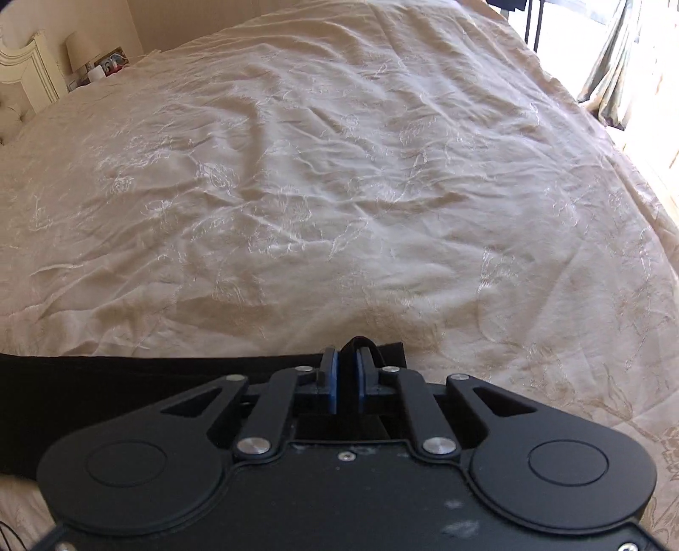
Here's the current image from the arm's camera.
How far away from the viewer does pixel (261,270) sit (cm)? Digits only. 24.8
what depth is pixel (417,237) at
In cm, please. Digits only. 25.7
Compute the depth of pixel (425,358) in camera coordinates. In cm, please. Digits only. 19.9
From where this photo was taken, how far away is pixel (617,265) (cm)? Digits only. 22.3
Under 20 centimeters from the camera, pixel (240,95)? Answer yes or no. No.
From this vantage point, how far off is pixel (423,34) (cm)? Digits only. 52.5
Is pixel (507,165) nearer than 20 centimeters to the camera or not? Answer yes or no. No.
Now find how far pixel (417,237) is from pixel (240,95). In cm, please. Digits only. 43.4
